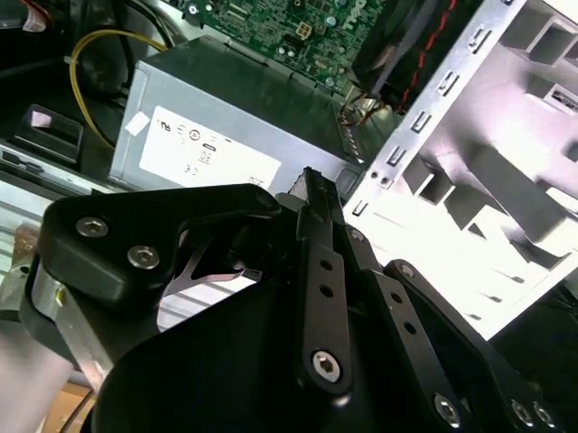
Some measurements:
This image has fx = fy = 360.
<question>i need the depth for the spot at pixel column 116, row 166
(in centimetres) Answer in JSON.</question>
<answer>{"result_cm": 22.2}</answer>
<question>distance camera the spot at pixel column 111, row 78
(in centimetres) Answer in JSON.</question>
<answer>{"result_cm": 34.2}</answer>
<question>Looking at this photo, what's the depth of the spot at pixel column 488, row 286 (centimetres)? Answer in JSON.</question>
<answer>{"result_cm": 46.7}</answer>
<question>Between the spot at pixel column 178, row 351 and the spot at pixel column 514, row 199, which is further from where the shot was taken? Answer in JSON.</question>
<answer>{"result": "spot at pixel column 514, row 199"}</answer>
<question>What is the distance between the camera and the spot at pixel column 308, row 317 (centimetres)? Answer in JSON.</question>
<answer>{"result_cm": 7.4}</answer>
<question>Measure the straight-line distance from the spot at pixel column 178, row 351 to the spot at pixel column 256, row 86. (in centimetres) Answer in JSON.</question>
<answer>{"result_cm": 22.7}</answer>
<question>Depth to the spot at pixel column 256, row 86, please. (in centimetres) Answer in JSON.</question>
<answer>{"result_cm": 25.8}</answer>
<question>What is the distance between the spot at pixel column 488, row 286 and the spot at pixel column 308, row 317, measured point to point (centimetres)? Answer in JSON.</question>
<answer>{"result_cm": 47.6}</answer>
